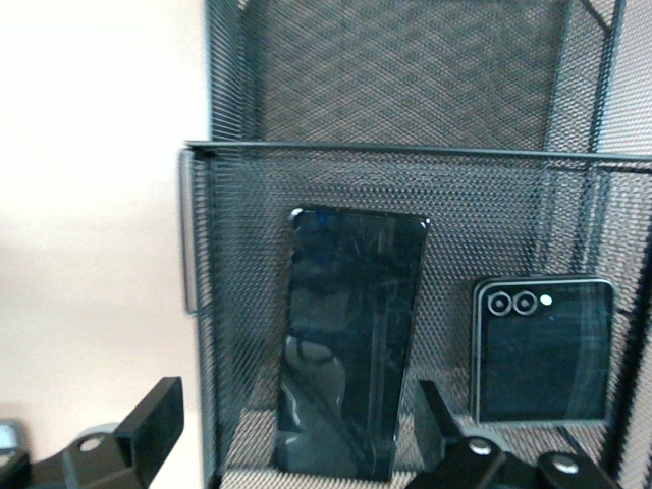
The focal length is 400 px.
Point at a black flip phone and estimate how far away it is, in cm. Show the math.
Location: (542, 328)
Opposite edges: (541, 422), (543, 277)
Span in pixels = sqrt((543 - 541)^2 + (422 - 277)^2) = 145 px
Physical span ≈ 8.1 cm
Distance = focal length * physical span / span in pixels = 400 * 8.1 / 145 = 22.3 cm
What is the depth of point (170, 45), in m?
0.311
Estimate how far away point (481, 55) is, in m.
0.311
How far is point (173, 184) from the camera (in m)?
0.332
